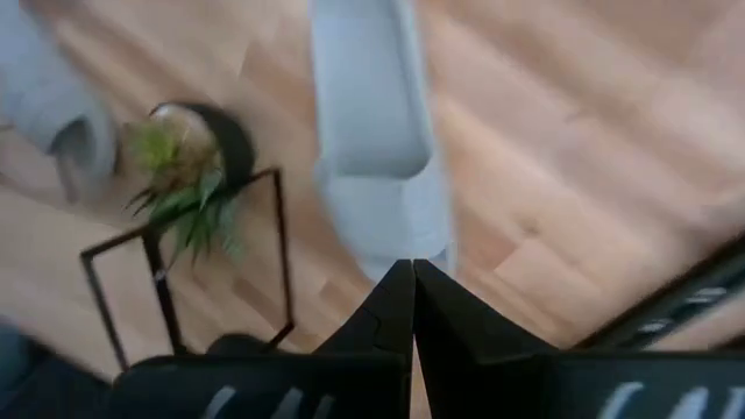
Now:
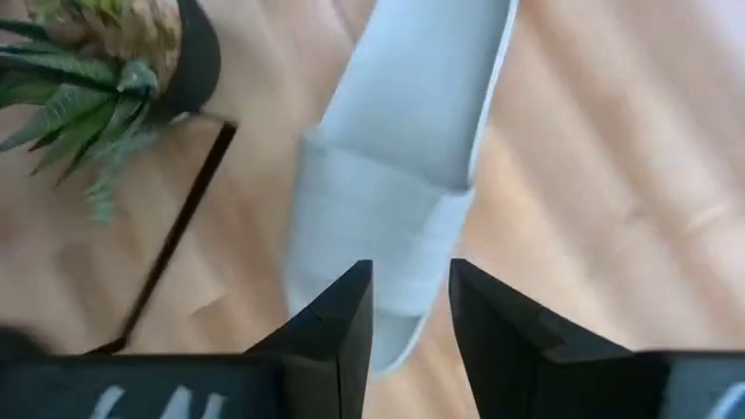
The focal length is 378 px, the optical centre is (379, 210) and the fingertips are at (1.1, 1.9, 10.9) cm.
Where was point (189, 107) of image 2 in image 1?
[245, 176]
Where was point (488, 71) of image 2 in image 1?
[404, 67]
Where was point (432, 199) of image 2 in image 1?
[399, 188]
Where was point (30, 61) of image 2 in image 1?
[160, 208]
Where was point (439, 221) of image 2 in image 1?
[413, 197]
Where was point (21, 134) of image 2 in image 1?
[178, 246]
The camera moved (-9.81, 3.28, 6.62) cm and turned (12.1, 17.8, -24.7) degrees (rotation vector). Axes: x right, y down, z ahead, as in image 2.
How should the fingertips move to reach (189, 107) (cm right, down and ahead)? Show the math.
In image 1: (245, 176)
Lens distortion: small
With the camera's turn undone = (245, 176) rotated by (-12.1, -17.8, 24.7) degrees = (113, 166)
Disparity in x = 113 - 189 = -76 px
Pixels from centre = 113 - 379 = -266 px
Depth = (focal length * move right - pixels from centre * move ahead) / disparity = (378 * (-9.81) - (-266) * 6.62) / (-76) = (-3708.18 - (-1760.92)) / (-76) = -1947.26 / (-76) = 25.6 cm
Right of the camera = (x - centre x) * depth / focal length = (189 - 379) * 25.6 / 378 = -12.9 cm
Down from the camera = (y - centre y) * depth / focal length = (107 - 210) * 25.6 / 378 = -7.0 cm
From the fingertips = (right, down, depth) - fingertips = (-12.9, -7.0, 25.6) - (1.1, 1.9, 10.9) = (-14.0, -8.9, 14.7) cm
Between the fingers? no
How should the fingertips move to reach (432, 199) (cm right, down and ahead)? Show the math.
In image 1: (399, 188)
Lens distortion: small
With the camera's turn undone = (399, 188) rotated by (-12.1, -17.8, 24.7) degrees = (272, 252)
Disparity in x = 272 - 432 = -160 px
Pixels from centre = 272 - 379 = -107 px
Depth = (focal length * move right - pixels from centre * move ahead) / disparity = (378 * (-9.81) - (-107) * 6.62) / (-160) = (-3708.18 - (-708.34)) / (-160) = -2999.84 / (-160) = 18.7 cm
Right of the camera = (x - centre x) * depth / focal length = (432 - 379) * 18.7 / 378 = 2.6 cm
Down from the camera = (y - centre y) * depth / focal length = (199 - 210) * 18.7 / 378 = -0.5 cm
From the fingertips = (right, down, depth) - fingertips = (2.6, -0.5, 18.7) - (1.1, 1.9, 10.9) = (1.5, -2.4, 7.8) cm
Between the fingers? no
